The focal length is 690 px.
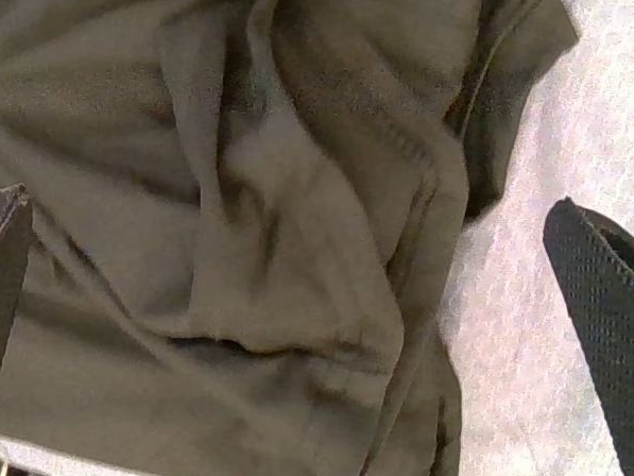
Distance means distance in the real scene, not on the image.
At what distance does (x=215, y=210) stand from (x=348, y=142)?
0.050 m

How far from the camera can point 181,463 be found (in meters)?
0.284

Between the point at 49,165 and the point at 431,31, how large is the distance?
0.138 metres

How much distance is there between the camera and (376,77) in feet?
0.735

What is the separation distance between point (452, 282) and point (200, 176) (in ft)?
0.359

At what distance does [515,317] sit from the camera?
27.3 centimetres

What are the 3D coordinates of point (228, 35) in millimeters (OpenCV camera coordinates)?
(-29, -66, 220)

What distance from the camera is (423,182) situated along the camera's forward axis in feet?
0.774

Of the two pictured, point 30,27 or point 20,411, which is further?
point 20,411

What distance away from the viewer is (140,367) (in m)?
0.263

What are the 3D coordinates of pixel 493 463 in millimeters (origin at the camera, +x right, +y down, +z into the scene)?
(70, 91, 289)

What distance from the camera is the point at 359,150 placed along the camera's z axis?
23.2 centimetres

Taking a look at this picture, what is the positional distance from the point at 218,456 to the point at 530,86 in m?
0.186

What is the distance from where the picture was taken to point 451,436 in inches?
10.91

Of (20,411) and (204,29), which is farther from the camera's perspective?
(20,411)

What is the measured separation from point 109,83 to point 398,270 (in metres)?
0.121

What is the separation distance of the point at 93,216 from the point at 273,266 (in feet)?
0.216

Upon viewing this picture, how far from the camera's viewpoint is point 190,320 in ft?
0.771

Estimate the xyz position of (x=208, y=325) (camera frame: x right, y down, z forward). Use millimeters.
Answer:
(-38, 30, 237)

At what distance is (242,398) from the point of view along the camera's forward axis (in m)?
0.252
